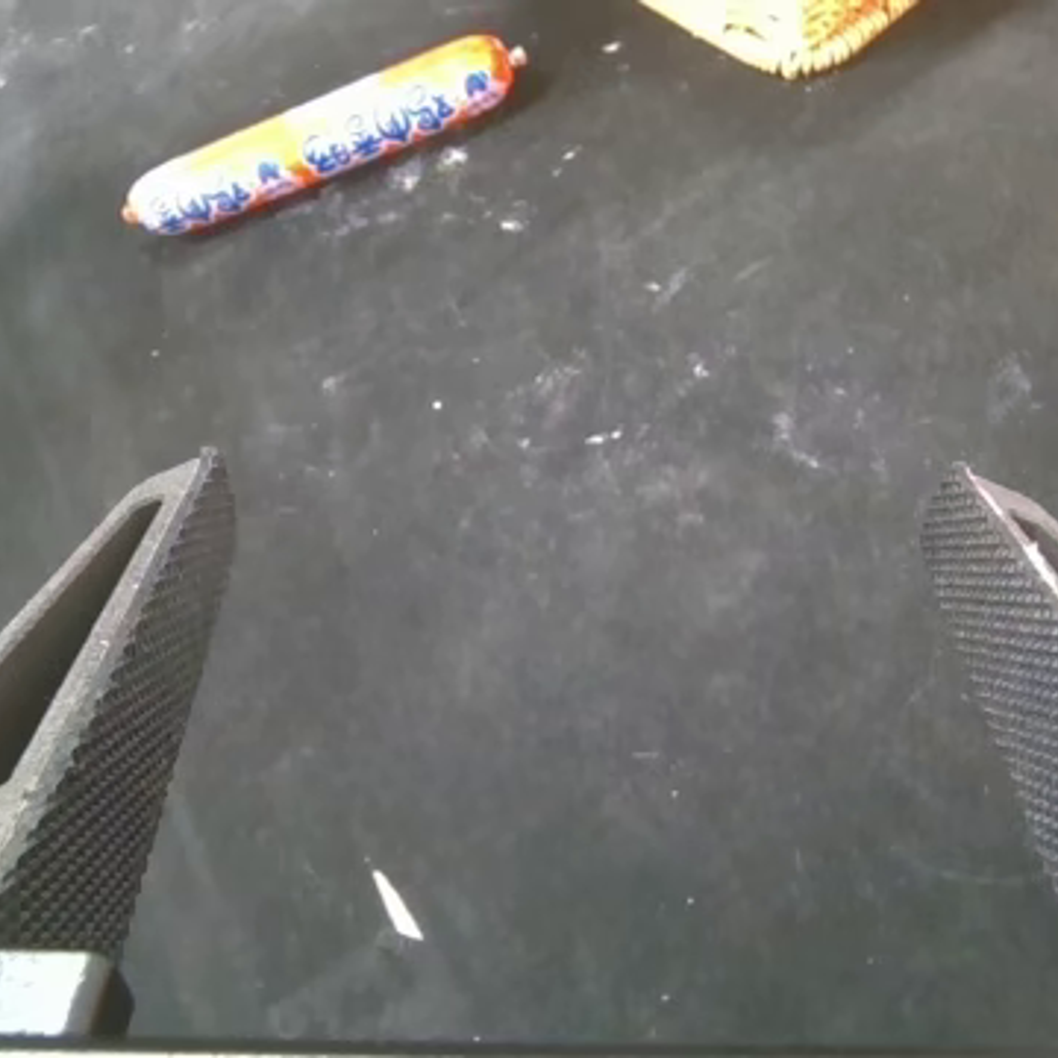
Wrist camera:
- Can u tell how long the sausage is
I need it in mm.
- 176 millimeters.
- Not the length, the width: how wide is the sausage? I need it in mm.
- Something like 27 millimeters.
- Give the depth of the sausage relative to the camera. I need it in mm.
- The sausage sits about 362 millimeters away.
